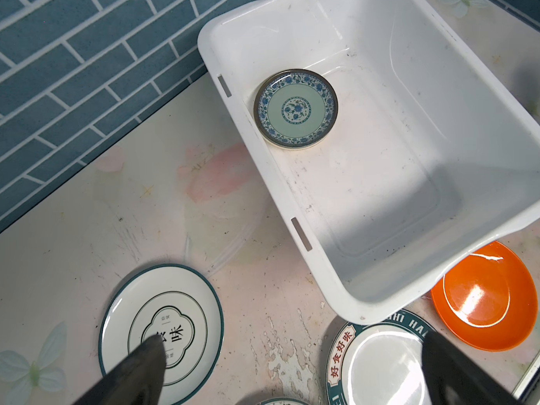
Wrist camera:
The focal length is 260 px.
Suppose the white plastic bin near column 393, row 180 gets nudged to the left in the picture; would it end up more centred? Yes.
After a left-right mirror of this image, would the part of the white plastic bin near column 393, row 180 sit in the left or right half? Left.
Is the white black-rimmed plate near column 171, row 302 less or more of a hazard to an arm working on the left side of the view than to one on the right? More.
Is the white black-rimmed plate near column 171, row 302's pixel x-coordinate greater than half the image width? No.
